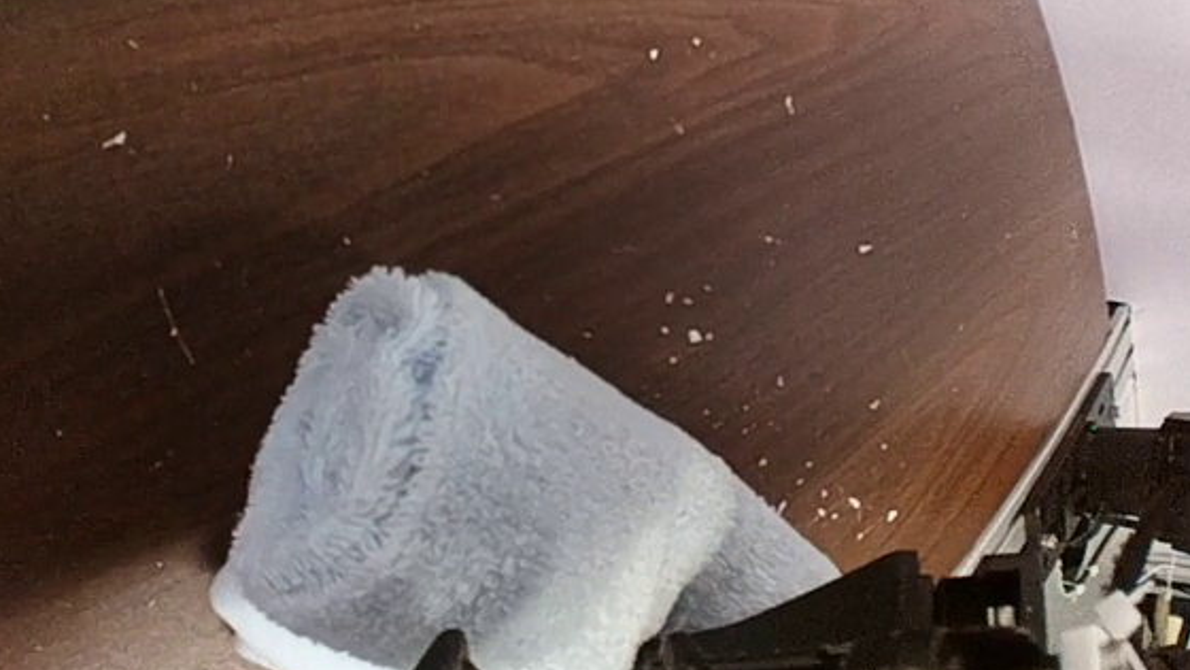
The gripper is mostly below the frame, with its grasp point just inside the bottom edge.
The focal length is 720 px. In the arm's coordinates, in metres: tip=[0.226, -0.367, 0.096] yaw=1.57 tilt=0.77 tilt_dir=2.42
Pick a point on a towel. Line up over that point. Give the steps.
Towel: pixel (460, 479)
Going straight down, the gripper lands at: (461, 604)
Gap right in the picture: about -0.001 m
Gap up in the picture: about 0.024 m
Picture right, in the arm's axes = (cos(yaw), sin(yaw)) = (cos(1.57), sin(1.57)) = (0.001, 1.000)
Picture up, in the arm's axes = (-sin(yaw), cos(yaw)) = (-1.000, 0.001)
Move = gap right * picture right + gap up * picture up = -0.001 * (0.001, 1.000) + 0.024 * (-1.000, 0.001) = (-0.024, -0.001) m
Target = tip + move = (0.226, -0.367) + (-0.024, -0.001) = (0.202, -0.368) m
Length of the move = sqrt((-0.024)^2 + (-0.001)^2) = 0.024 m
Lined up already (within 0.02 m)? 0.024 >= 0.02, so no
